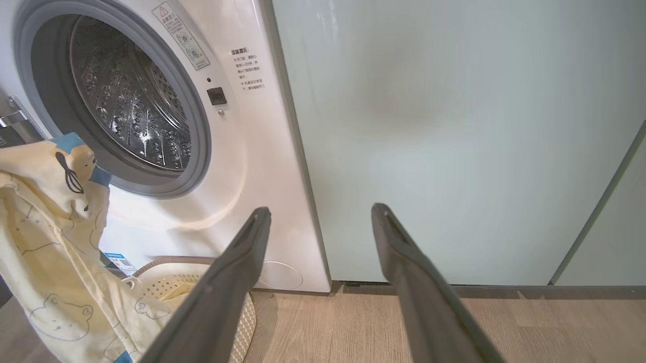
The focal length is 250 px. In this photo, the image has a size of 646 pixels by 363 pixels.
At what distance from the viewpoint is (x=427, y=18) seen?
0.786 feet

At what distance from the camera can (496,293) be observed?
54.1 cm

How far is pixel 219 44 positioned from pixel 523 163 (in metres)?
0.41

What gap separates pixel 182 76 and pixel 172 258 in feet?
1.42

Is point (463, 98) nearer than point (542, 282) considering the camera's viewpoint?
Yes

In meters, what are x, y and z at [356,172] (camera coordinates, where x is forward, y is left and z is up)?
(0.359, -0.047, 0.014)

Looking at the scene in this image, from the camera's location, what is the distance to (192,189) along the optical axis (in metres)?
0.46

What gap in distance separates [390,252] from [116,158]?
623mm

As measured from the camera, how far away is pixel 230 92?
331mm

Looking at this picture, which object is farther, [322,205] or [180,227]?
[180,227]

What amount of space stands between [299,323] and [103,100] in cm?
63.4

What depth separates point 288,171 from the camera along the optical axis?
0.37 meters

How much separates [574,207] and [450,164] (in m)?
0.20

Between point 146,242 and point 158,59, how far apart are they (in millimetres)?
429

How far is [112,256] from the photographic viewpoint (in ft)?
2.06

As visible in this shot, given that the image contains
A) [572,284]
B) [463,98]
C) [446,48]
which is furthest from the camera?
[572,284]

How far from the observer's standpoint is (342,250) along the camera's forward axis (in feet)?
1.53

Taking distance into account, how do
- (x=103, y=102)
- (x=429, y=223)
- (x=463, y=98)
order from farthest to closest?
1. (x=103, y=102)
2. (x=429, y=223)
3. (x=463, y=98)

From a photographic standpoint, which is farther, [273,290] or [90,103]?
[273,290]

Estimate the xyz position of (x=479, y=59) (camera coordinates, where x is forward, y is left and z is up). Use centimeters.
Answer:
(25.5, -16.3, 13.0)

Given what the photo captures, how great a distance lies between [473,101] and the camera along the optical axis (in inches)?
11.04

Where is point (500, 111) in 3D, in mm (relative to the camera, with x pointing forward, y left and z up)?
(283, -206, 83)

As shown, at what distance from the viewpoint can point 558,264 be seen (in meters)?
0.42
